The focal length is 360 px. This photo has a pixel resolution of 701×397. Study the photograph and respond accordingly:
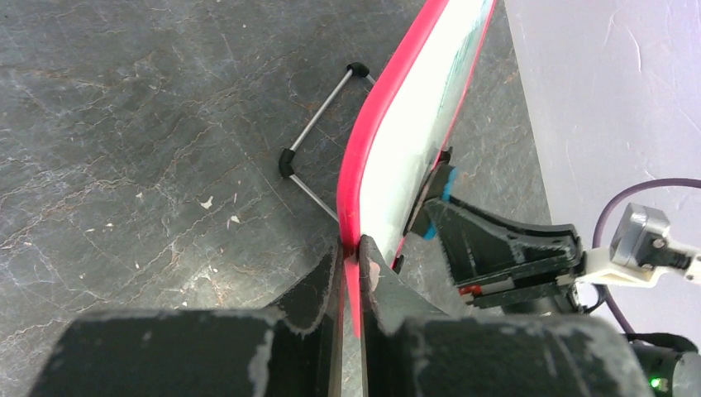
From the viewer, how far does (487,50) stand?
0.570 m

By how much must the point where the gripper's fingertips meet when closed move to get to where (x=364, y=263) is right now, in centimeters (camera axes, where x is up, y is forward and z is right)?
(-0.1, -3.9, 0.5)

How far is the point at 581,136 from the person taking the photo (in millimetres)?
641

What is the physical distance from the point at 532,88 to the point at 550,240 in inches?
19.19

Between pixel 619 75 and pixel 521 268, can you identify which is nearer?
pixel 521 268

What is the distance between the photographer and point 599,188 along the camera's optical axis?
64.9 centimetres

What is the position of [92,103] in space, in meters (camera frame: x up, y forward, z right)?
(0.062, 0.231, -0.172)

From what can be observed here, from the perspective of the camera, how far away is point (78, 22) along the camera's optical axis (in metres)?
0.229

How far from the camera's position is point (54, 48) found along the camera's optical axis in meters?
0.220

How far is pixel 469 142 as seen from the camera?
519 mm

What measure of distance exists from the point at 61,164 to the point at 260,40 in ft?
0.591

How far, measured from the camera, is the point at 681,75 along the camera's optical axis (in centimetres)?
52.5

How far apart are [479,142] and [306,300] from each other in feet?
1.663

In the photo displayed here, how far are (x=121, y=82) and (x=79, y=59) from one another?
0.082ft

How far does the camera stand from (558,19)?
1.991ft

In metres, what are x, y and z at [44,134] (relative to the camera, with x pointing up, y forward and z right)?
(0.040, 0.214, -0.189)

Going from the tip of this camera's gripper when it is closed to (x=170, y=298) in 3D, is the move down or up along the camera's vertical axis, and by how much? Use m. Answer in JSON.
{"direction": "down", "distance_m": 0.052}

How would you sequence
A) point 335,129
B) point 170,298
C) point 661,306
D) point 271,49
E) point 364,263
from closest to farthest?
point 364,263 < point 170,298 < point 271,49 < point 335,129 < point 661,306

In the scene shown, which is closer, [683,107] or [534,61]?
[683,107]

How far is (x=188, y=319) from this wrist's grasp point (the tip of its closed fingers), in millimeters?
117

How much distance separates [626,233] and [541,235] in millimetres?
63

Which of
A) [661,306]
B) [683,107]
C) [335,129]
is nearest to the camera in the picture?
[335,129]

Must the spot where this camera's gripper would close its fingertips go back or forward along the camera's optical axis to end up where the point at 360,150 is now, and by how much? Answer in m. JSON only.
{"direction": "back", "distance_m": 0.018}

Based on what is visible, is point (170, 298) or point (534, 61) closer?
point (170, 298)

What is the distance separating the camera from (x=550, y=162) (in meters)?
0.688

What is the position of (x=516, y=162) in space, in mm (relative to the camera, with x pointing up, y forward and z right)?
(64, 611, 275)

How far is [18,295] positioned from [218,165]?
0.142m
